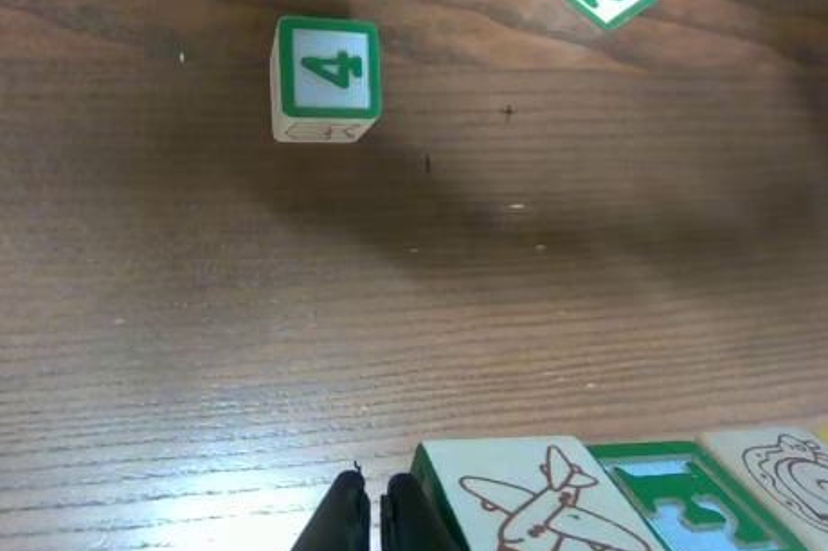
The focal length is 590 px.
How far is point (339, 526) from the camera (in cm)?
7.3
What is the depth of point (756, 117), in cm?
25.1
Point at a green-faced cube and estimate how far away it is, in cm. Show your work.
Position in the image: (324, 54)
Endpoints: (272, 79), (378, 79)
Apparent size = 378 - 272 = 106 px
Real size ~ 3.1 cm
Distance = focal length * real size / apparent size = 590 * 3.1 / 106 = 17.3 cm
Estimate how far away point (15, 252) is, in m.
0.18
